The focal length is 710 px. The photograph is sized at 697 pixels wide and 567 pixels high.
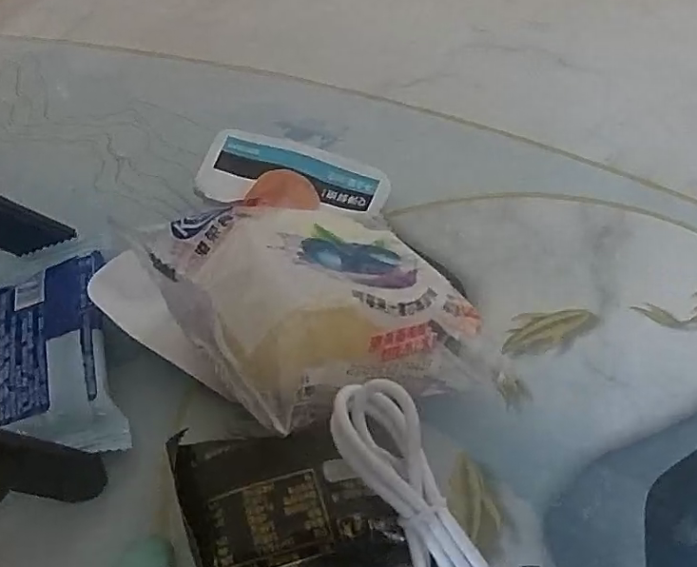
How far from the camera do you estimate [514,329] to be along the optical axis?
0.230 m

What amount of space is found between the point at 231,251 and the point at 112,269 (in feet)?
0.227

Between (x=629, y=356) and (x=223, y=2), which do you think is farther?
(x=223, y=2)

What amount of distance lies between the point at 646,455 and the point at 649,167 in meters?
0.154

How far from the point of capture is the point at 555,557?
17.1cm

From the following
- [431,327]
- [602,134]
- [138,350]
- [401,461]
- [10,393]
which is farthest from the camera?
[602,134]

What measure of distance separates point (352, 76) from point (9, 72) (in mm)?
239

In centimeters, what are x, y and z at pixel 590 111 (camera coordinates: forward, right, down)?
(33.0, 11.5, -8.8)

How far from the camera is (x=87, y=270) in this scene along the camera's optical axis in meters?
0.242

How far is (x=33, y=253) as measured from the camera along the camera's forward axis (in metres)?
0.253

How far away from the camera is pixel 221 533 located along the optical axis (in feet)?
0.505

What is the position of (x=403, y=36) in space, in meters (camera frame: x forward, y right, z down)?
(0.396, 0.028, -0.144)

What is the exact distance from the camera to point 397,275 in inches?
7.49

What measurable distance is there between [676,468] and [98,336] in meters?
0.185

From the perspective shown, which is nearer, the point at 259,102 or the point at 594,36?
the point at 259,102

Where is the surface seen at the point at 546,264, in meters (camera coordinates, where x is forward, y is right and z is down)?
(0.251, 0.071, -0.008)

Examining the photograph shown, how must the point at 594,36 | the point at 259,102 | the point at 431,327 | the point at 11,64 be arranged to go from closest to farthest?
the point at 431,327 → the point at 259,102 → the point at 594,36 → the point at 11,64

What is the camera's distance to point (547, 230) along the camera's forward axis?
265 mm

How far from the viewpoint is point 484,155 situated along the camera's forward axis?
0.304 m

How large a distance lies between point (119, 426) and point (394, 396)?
0.296 ft

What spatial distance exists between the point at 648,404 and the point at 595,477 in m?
0.034

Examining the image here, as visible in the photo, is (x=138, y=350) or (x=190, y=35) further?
(x=190, y=35)

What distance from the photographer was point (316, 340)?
0.165 m
